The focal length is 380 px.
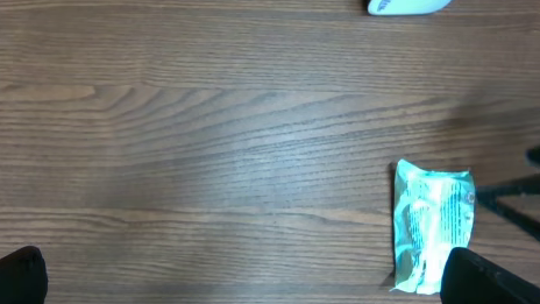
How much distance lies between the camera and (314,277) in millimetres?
378

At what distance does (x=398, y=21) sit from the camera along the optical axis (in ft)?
1.394

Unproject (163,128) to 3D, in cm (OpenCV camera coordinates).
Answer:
(-10.8, -2.4, 37.4)

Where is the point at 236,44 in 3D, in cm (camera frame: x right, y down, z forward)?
(-3.6, -11.4, 39.5)

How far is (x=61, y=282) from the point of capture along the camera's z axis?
343mm

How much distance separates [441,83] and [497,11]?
11.6 centimetres

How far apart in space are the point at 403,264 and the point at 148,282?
0.248 meters

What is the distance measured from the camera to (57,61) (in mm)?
365

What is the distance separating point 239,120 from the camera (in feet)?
1.266

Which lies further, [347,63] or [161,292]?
[347,63]

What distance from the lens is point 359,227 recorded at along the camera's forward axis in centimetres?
39.1

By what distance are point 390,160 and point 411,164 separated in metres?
0.021

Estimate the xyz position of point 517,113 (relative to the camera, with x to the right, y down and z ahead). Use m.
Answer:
(0.269, -0.043, 0.432)

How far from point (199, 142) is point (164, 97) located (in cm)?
5.9

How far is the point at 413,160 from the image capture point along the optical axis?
0.408 meters

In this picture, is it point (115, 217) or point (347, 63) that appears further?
point (347, 63)

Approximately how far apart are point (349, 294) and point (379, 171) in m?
0.125

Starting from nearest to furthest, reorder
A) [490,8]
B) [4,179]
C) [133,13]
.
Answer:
1. [4,179]
2. [133,13]
3. [490,8]

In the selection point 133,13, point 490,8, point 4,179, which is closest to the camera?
point 4,179

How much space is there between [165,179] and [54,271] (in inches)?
5.28

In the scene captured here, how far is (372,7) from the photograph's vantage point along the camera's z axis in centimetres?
40.5

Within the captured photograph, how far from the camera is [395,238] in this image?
1.289 ft

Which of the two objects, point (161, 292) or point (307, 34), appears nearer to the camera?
point (161, 292)
